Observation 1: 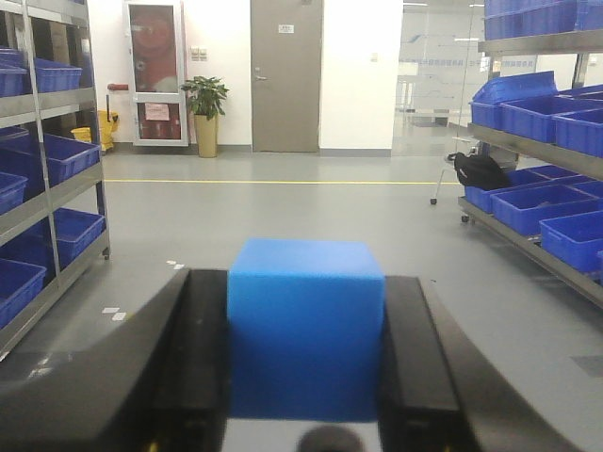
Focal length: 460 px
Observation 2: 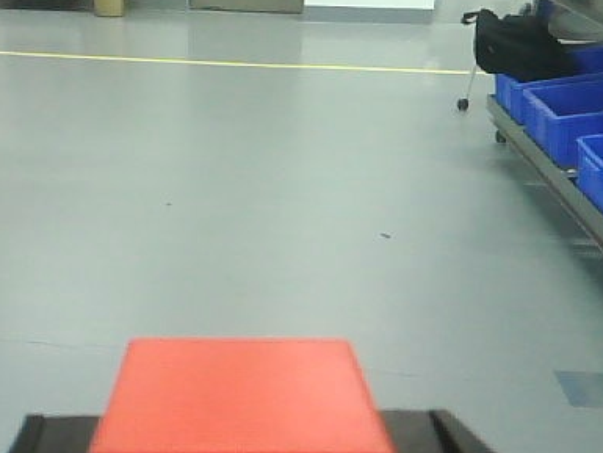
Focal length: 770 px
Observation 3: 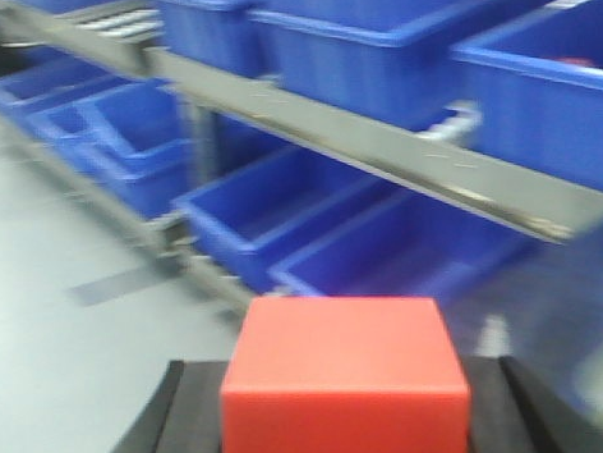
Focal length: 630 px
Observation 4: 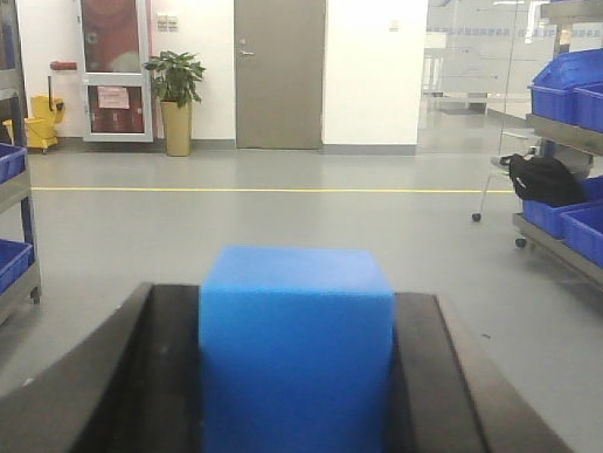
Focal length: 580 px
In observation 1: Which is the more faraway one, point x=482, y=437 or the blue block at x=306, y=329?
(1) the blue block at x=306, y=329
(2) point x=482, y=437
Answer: (1) the blue block at x=306, y=329
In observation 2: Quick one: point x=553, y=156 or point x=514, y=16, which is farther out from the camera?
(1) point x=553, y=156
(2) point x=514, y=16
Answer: (2) point x=514, y=16
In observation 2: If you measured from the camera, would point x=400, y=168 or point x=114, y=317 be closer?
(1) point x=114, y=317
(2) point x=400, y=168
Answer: (1) point x=114, y=317
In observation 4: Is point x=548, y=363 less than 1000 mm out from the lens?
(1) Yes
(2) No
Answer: (2) No
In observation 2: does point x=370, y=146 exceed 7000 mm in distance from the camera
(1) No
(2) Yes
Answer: (1) No
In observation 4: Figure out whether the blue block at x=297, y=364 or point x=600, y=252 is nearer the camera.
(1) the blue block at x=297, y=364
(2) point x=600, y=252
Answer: (1) the blue block at x=297, y=364
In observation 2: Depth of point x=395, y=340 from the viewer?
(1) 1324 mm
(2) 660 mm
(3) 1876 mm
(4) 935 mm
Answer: (3) 1876 mm
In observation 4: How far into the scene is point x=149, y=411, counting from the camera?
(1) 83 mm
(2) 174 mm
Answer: (1) 83 mm
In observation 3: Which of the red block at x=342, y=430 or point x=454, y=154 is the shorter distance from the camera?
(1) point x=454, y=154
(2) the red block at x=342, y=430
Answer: (2) the red block at x=342, y=430
